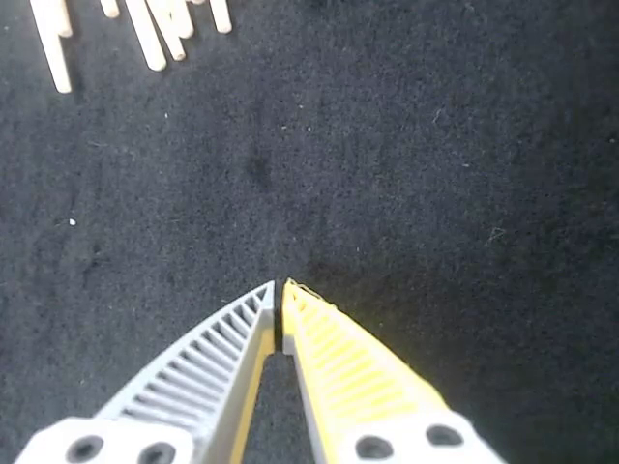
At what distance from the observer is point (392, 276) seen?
14.6 centimetres

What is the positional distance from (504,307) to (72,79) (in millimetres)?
173

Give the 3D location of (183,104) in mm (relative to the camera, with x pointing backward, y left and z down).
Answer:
(-159, 42, -44)

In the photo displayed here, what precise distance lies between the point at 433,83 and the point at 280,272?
0.268 feet

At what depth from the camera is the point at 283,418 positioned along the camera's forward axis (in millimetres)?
148

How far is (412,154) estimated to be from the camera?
0.482 ft

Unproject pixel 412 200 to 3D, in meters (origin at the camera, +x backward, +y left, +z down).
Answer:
(-0.146, -0.038, -0.009)

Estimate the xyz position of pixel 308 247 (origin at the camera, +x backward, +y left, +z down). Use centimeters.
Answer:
(-15.0, -0.3, 0.7)

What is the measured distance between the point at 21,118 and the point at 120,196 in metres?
0.052

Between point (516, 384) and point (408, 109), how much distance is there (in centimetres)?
9.5

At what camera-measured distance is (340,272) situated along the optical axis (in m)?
0.148

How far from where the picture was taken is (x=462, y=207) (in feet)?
0.472

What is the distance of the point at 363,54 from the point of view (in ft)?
0.496

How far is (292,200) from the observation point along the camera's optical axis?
0.497 ft

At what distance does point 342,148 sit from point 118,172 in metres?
0.082

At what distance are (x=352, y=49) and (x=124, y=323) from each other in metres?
0.125

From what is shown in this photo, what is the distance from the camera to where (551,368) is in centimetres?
13.8

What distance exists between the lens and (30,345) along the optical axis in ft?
0.533
